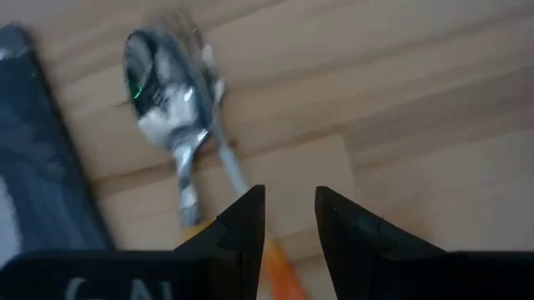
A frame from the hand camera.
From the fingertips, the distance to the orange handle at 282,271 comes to 1.8 in.
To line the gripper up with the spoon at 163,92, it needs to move 2.3 in left.
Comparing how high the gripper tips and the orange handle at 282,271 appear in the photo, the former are higher.
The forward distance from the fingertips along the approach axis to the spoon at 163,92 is 1.2 in.
